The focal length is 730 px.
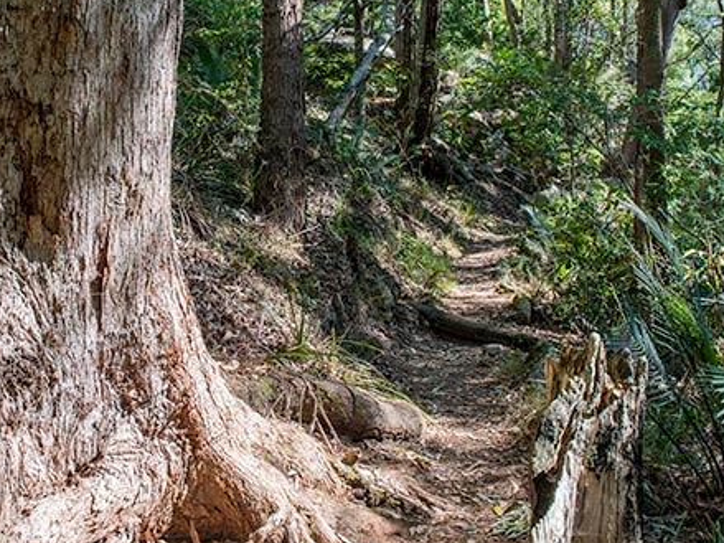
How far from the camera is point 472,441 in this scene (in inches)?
179

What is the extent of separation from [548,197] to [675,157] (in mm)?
1312

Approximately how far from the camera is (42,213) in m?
2.14

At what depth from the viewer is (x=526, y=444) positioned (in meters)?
4.45

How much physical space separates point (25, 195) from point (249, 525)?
1394mm

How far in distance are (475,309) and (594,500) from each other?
547cm

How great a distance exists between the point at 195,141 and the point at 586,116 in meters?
4.55

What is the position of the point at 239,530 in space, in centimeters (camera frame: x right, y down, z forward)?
(-44, 93, 264)

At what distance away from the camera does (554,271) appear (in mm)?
7416

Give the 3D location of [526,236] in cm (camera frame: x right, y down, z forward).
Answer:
(193, -42, 907)

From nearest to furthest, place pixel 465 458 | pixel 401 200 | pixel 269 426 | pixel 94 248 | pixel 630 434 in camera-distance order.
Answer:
pixel 94 248 < pixel 630 434 < pixel 269 426 < pixel 465 458 < pixel 401 200

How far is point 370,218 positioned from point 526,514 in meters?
5.46

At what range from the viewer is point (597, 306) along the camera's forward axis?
6228 mm

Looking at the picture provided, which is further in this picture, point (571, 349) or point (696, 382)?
point (696, 382)

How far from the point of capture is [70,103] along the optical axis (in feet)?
6.90

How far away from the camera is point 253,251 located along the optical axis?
5.51 metres

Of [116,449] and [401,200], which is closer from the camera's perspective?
[116,449]

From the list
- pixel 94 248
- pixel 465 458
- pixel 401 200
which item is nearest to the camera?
pixel 94 248

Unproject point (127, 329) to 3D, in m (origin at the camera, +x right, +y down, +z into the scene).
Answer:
(-0.79, 0.20, 2.41)

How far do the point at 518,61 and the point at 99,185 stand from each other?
7.04 m

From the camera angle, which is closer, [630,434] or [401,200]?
[630,434]

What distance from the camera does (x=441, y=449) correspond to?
429 cm

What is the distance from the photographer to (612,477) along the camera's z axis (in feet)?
8.52
